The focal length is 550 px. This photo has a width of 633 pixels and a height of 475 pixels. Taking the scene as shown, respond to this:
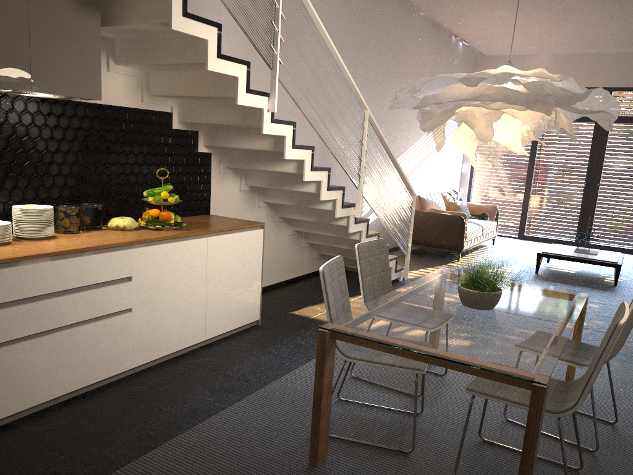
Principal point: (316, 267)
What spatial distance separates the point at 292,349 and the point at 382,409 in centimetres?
109

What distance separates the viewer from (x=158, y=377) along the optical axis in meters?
3.55

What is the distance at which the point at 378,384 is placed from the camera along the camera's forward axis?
11.9 ft

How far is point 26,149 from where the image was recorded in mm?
3301

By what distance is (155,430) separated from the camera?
114 inches

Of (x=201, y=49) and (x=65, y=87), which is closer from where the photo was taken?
(x=65, y=87)

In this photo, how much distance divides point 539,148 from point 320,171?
7.49 m

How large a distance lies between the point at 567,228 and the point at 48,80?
9.82 metres

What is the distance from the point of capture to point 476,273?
120 inches

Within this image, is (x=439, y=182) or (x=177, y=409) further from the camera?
(x=439, y=182)

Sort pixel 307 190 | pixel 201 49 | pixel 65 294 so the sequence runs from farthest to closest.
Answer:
pixel 307 190
pixel 201 49
pixel 65 294

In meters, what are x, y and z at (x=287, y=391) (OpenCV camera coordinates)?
(-0.19, 0.78, 3.45)

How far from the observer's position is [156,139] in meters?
4.15

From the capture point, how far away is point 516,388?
2635 mm

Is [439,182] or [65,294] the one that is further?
[439,182]

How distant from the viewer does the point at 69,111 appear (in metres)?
3.50

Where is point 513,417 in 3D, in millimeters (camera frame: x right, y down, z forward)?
(1193, 906, 3317)

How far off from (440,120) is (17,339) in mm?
2401

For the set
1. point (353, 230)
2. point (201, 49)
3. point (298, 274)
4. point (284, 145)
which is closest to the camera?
point (201, 49)

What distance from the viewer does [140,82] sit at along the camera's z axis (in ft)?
13.0

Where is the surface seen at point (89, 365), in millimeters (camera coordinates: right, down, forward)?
(-1342, 580, 3234)

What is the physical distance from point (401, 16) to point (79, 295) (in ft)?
20.5

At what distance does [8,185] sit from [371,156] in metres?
3.16
